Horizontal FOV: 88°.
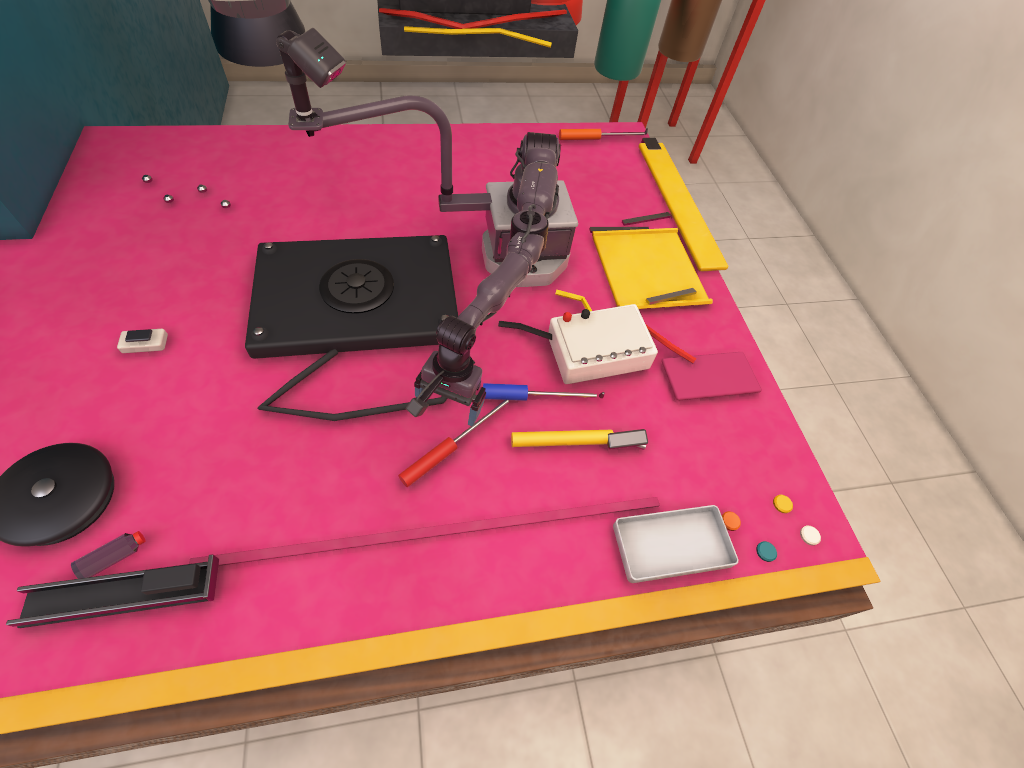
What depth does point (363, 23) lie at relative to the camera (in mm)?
3004

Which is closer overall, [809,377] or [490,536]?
[490,536]

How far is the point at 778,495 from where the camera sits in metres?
1.136

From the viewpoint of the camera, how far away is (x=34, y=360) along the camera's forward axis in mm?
1162

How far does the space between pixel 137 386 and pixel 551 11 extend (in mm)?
1972

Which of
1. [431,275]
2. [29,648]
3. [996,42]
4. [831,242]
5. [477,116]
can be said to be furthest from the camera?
[477,116]

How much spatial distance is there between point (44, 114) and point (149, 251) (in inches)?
20.47

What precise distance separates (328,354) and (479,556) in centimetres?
57.0

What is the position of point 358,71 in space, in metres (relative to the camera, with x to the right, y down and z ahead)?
(-0.912, -1.857, 3.164)

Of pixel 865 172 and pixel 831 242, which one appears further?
pixel 831 242

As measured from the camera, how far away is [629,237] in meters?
1.540

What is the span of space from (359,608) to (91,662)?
0.424 metres

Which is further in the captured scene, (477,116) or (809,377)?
(477,116)

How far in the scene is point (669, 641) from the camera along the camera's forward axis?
39.77 inches

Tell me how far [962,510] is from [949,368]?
0.564m

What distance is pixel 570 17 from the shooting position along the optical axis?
2.104m

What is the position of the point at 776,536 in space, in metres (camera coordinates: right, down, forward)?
(0.543, 0.313, 1.093)

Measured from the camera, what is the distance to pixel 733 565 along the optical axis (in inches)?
40.47

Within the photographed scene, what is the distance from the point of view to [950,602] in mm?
1783

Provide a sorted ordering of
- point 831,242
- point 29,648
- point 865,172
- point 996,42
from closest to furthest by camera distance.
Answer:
point 29,648, point 996,42, point 865,172, point 831,242

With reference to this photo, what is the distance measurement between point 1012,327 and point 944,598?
989mm

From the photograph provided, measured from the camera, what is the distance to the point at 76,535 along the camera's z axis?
971 mm

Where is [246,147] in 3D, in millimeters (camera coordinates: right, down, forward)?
(-814, -725, 1632)
